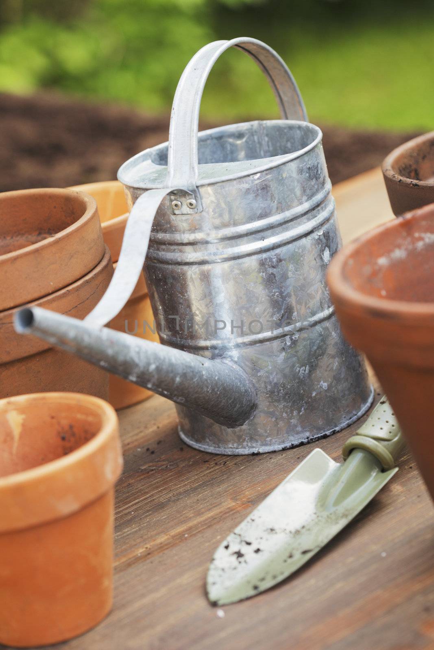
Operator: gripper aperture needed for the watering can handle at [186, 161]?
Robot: 2.2 cm
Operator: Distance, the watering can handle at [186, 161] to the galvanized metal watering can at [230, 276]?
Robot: 8.5 cm
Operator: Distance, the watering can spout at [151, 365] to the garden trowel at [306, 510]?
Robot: 13.7 cm
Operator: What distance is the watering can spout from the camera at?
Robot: 72.6 cm
